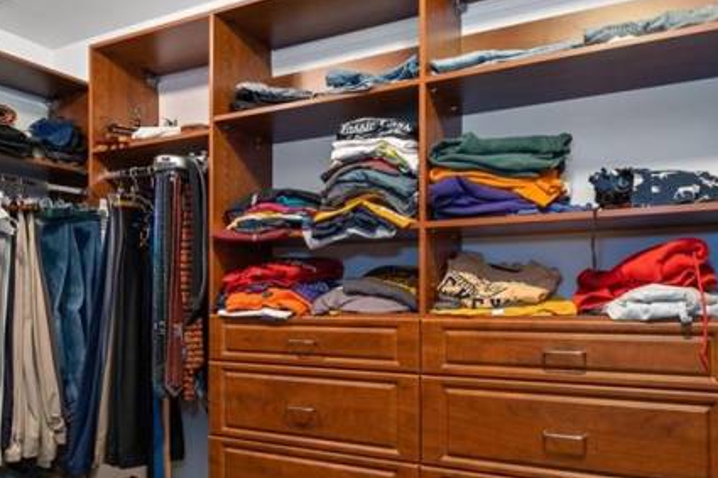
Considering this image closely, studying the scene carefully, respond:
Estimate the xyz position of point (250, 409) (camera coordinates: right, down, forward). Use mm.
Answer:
(-356, 562, 2002)

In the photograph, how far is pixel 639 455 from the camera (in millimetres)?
1489

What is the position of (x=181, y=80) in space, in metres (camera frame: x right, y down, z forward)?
(-0.80, -0.69, 2.88)

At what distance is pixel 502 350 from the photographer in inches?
65.4

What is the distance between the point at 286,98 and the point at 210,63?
298mm

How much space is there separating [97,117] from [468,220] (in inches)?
65.2

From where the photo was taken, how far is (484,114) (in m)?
2.19

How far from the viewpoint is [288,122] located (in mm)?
2289

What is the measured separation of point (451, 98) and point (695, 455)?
47.6 inches

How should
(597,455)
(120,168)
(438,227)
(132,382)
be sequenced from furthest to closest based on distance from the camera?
(120,168)
(132,382)
(438,227)
(597,455)

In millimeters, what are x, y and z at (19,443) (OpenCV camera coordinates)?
(-1279, 770, 2257)

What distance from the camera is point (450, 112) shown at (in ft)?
6.90

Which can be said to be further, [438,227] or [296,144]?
[296,144]

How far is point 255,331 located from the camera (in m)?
2.02

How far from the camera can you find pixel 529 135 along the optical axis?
202 centimetres

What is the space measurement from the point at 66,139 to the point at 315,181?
3.80 feet

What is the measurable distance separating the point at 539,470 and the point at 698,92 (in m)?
1.18

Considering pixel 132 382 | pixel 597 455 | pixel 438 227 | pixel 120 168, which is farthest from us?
pixel 120 168

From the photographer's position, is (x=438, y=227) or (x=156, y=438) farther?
(x=156, y=438)

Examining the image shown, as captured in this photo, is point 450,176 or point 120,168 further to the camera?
point 120,168

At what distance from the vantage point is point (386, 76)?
2.01 meters

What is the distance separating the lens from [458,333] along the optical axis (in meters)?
1.72

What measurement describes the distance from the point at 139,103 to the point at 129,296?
931 mm
